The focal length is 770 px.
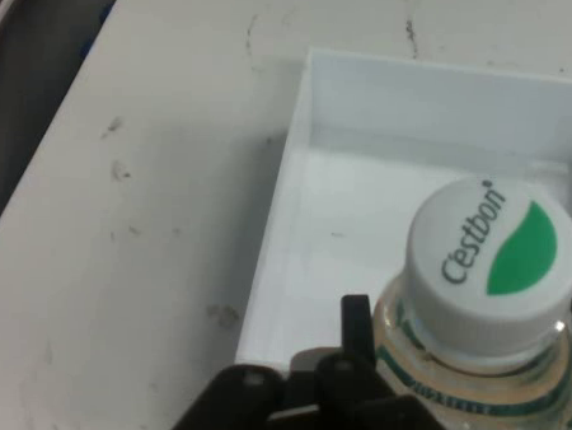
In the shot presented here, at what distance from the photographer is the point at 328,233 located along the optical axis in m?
0.48

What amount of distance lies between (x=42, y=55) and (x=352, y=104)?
51.9 cm

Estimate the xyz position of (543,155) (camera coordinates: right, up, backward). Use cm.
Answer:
(16.8, 3.9, -49.4)

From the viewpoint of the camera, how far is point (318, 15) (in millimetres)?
568

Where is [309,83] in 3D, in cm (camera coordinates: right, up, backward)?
(1.4, 8.1, -46.8)

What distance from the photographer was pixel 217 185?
502mm

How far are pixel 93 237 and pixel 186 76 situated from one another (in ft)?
0.44

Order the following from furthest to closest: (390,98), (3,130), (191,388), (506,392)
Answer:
(3,130), (390,98), (191,388), (506,392)

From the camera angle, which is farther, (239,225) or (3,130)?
(3,130)

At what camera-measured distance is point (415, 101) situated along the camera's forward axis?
0.47m

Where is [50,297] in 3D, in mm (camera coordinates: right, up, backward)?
(-139, -48, -470)

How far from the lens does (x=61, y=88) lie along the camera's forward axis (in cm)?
95.0

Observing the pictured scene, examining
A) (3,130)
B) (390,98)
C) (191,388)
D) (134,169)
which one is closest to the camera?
(191,388)

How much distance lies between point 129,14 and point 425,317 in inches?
18.97

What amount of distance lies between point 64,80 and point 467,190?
863mm

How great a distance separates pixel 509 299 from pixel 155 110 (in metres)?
0.42

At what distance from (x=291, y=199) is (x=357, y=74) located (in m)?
0.09

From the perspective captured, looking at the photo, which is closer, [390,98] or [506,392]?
[506,392]

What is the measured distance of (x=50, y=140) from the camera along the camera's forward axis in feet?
1.72

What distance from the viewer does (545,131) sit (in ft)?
1.55

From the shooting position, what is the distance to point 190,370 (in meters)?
0.44

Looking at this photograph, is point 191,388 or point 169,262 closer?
point 191,388

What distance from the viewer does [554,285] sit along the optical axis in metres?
0.14
